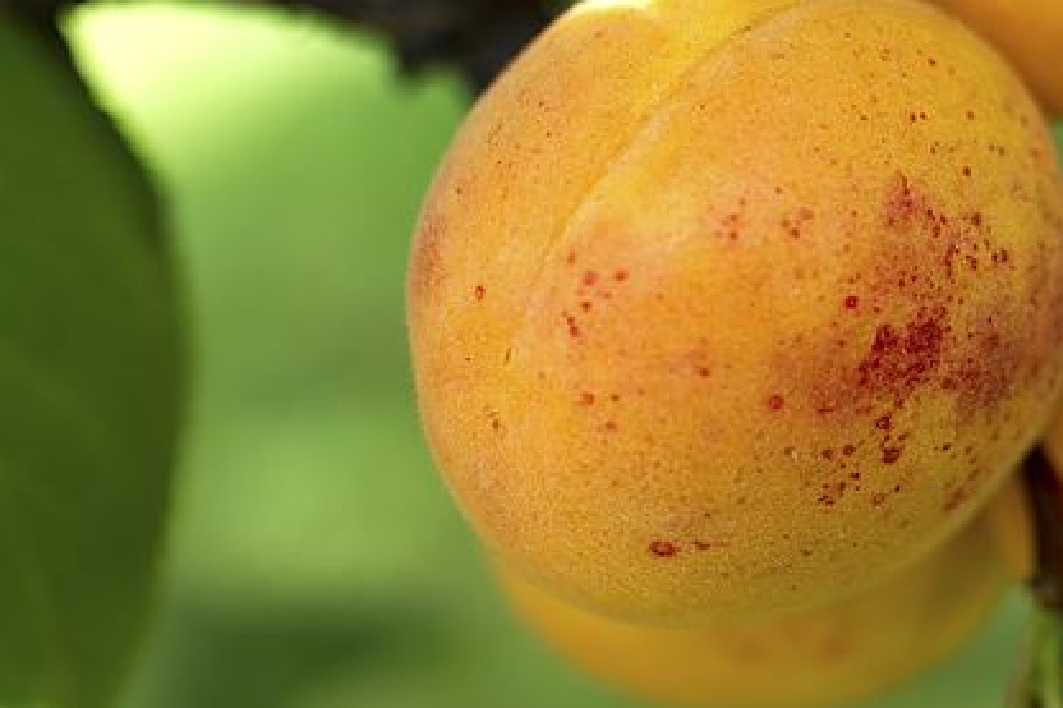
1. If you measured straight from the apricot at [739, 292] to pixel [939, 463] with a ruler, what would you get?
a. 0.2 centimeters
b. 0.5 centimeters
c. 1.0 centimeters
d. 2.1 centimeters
d.
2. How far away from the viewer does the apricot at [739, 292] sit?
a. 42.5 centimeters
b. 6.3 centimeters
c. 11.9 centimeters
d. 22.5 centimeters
d.
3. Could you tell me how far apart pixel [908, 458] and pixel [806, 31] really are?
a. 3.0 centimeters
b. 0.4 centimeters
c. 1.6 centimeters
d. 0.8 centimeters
a.
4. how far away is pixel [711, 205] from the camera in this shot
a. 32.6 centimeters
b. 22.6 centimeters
b.
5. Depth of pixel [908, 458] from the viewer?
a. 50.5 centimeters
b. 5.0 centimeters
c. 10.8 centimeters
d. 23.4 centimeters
d.
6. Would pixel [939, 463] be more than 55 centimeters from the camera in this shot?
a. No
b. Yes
a.
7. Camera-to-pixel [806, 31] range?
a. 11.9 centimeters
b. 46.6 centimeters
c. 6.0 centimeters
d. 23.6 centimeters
d.
